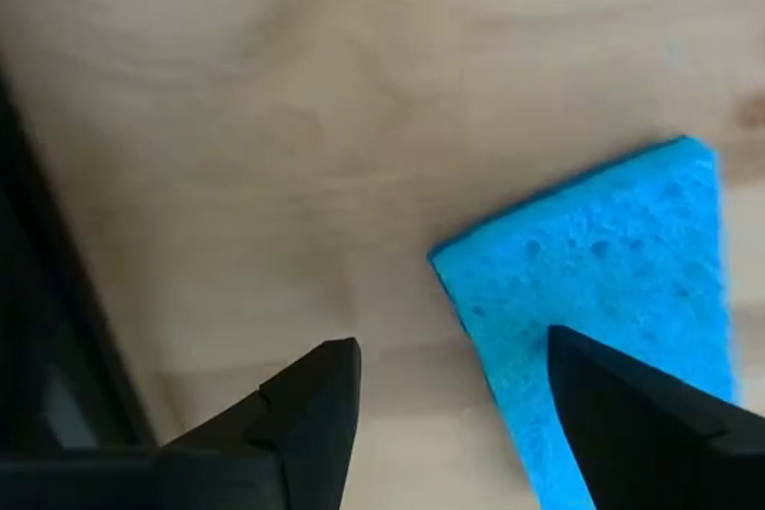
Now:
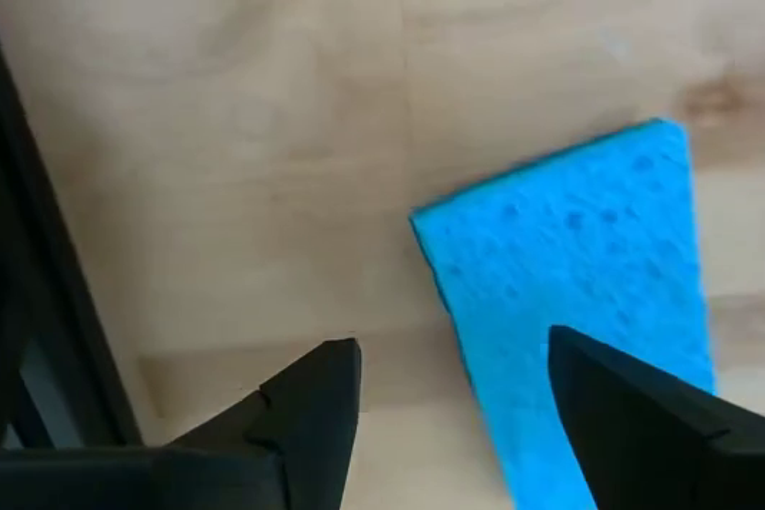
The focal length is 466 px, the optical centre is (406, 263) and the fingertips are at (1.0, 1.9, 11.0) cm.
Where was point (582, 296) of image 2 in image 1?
[606, 320]
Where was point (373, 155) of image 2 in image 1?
[409, 173]
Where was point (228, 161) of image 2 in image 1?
[255, 174]
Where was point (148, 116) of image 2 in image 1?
[171, 127]
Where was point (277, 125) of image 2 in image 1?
[312, 138]
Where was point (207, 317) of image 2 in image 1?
[227, 335]
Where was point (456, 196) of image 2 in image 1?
[474, 232]
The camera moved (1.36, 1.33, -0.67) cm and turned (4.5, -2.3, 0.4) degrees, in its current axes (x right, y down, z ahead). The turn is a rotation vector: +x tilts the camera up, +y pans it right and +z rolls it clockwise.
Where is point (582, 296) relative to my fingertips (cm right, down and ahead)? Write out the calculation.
Same point in image 1: (606, 320)
Lens distortion: small
With the camera's turn undone = (606, 320) rotated by (-4.5, 2.3, -0.4) degrees = (632, 357)
Shift in y = 357 - 296 = 61 px
Pixels from centre = 357 - 263 = 94 px
Depth = (focal length * move down - pixels from centre * move ahead) / shift = (466 * 1.33 - 94 * (-0.67)) / 61 = (619.78 - (-62.98)) / 61 = 682.76 / 61 = 11.2 cm
Right of the camera = (x - centre x) * depth / focal length = (582 - 406) * 11.2 / 466 = 4.2 cm
Down from the camera = (y - centre y) * depth / focal length = (296 - 263) * 11.2 / 466 = 0.8 cm
From the fingertips = (right, down, depth) - fingertips = (4.2, 0.8, 11.2) - (1.0, 1.9, 11.0) = (3.2, -1.1, 0.2) cm
Would the fingertips close on that exact spot? maybe
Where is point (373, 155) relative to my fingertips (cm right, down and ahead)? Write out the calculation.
Same point in image 1: (409, 173)
Lens distortion: small
With the camera's turn undone = (409, 173) rotated by (-4.5, 2.3, -0.4) degrees = (427, 210)
Shift in y = 210 - 155 = 55 px
Pixels from centre = 210 - 263 = -53 px
Depth = (focal length * move down - pixels from centre * move ahead) / shift = (466 * 1.33 - (-53) * (-0.67)) / 55 = (619.78 - 35.51) / 55 = 584.27 / 55 = 10.6 cm
Right of the camera = (x - centre x) * depth / focal length = (373 - 406) * 10.6 / 466 = -0.8 cm
Down from the camera = (y - centre y) * depth / focal length = (155 - 263) * 10.6 / 466 = -2.5 cm
From the fingertips = (right, down, depth) - fingertips = (-0.8, -2.5, 10.6) - (1.0, 1.9, 11.0) = (-1.8, -4.4, -0.4) cm
Would the fingertips close on that exact spot? no
